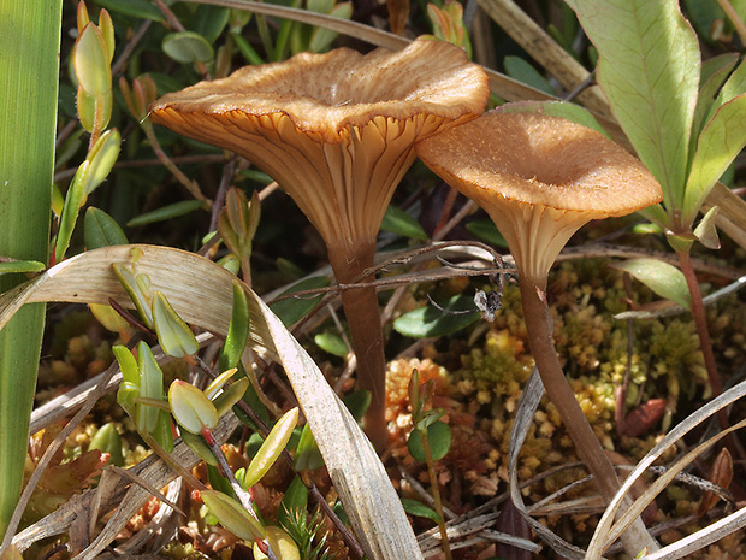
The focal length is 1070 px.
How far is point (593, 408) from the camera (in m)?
0.124
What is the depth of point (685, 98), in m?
0.104
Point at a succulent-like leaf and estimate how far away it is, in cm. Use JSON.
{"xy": [71, 210], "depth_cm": 9.5}
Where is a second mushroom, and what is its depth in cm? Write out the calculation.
Location: (539, 227)
Endpoints: (517, 115), (633, 555)
Size in the image = √((633 - 517)² + (555 - 115)²) = 455 px
Physical size ≈ 4.2 cm
Distance from the camera = focal length · physical size / size in the image = 1070 · 4.2 / 455 = 9.9 cm
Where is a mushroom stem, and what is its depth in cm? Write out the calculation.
Location: (570, 404)
Endpoints: (520, 276), (635, 553)
Size in the image = √((635 - 520)² + (553 - 276)²) = 300 px
Physical size ≈ 2.9 cm
Distance from the camera = focal length · physical size / size in the image = 1070 · 2.9 / 300 = 10.3 cm
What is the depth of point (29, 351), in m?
0.097
